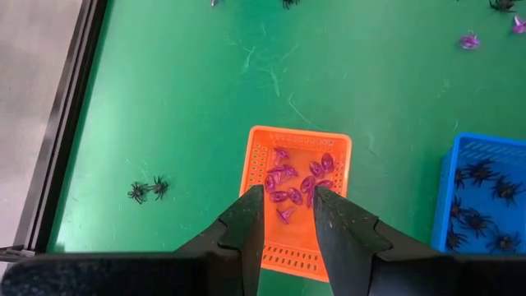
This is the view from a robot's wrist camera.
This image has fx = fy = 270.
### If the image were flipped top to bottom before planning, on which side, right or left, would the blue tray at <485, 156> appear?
Right.

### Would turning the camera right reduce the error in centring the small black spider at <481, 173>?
Yes.

